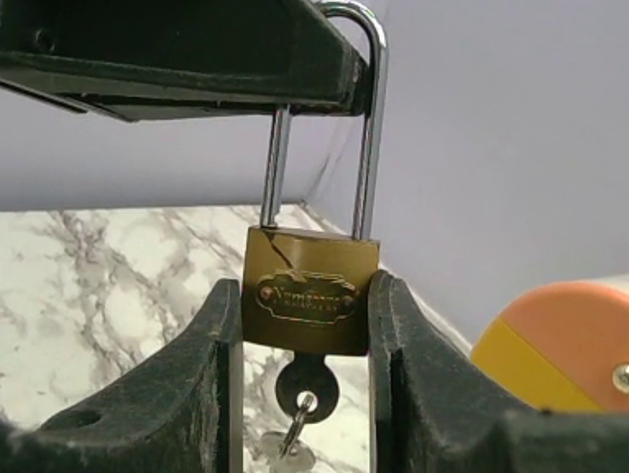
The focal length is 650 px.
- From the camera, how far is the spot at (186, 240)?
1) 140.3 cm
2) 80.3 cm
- 2)
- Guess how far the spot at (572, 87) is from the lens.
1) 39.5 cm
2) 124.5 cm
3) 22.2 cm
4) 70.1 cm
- 4)
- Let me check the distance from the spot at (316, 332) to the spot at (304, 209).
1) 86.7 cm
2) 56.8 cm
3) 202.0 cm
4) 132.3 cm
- 1)
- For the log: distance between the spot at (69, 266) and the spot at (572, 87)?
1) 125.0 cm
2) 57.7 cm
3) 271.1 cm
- 2)
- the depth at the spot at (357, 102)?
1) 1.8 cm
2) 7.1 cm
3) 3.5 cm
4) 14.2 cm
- 4)
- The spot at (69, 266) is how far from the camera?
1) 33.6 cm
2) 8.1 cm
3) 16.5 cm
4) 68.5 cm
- 4)
